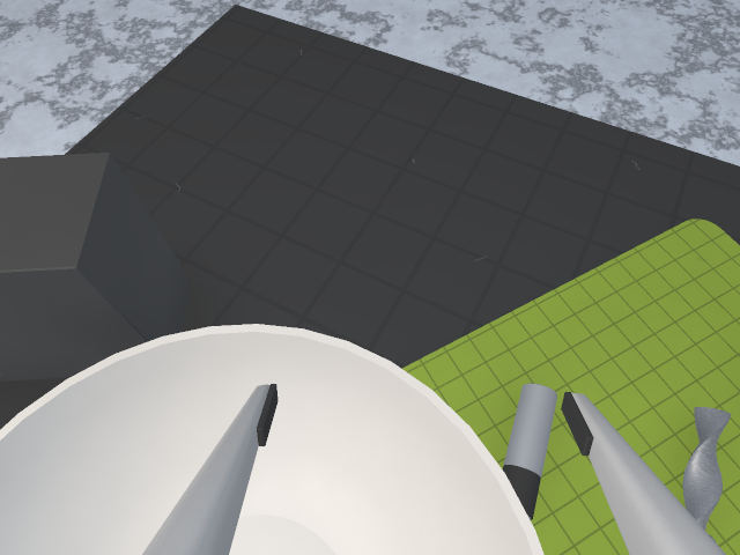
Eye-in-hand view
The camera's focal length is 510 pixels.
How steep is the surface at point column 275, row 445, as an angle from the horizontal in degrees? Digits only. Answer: 38
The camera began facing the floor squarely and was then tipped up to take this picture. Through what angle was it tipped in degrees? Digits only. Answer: 31
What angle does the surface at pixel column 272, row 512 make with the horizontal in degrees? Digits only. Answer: 8
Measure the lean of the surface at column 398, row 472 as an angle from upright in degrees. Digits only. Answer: 42
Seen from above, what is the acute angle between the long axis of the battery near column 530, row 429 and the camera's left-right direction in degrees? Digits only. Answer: 69
